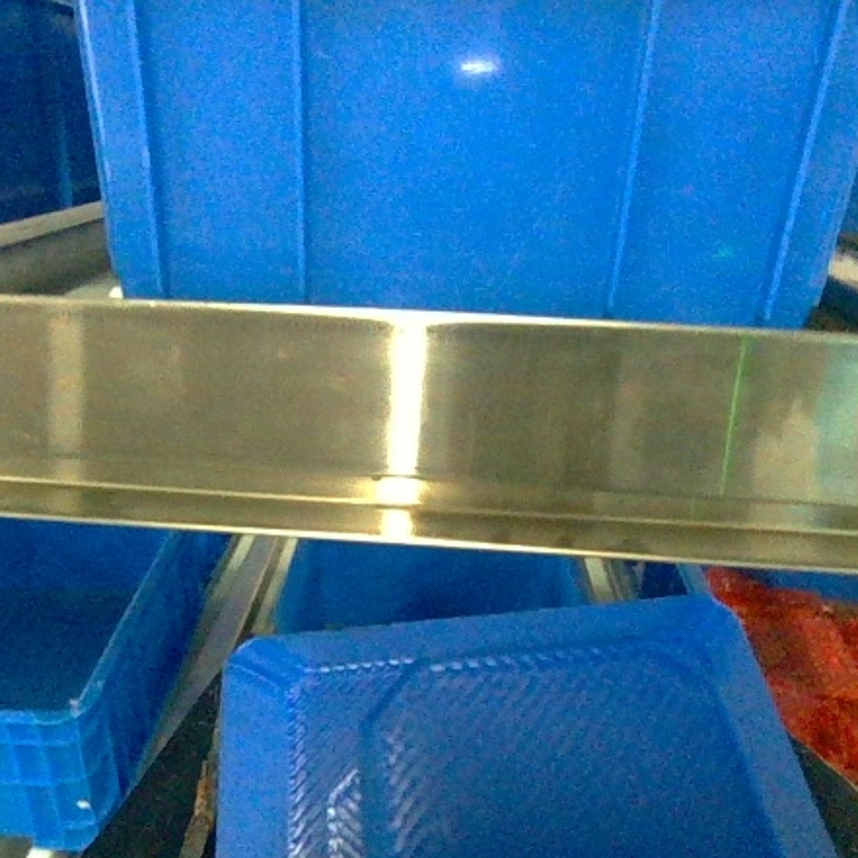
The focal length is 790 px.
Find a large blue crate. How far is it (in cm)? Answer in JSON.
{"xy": [637, 160], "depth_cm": 31.0}
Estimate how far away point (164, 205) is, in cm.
33.7
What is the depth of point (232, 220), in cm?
33.7
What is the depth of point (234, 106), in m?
0.316
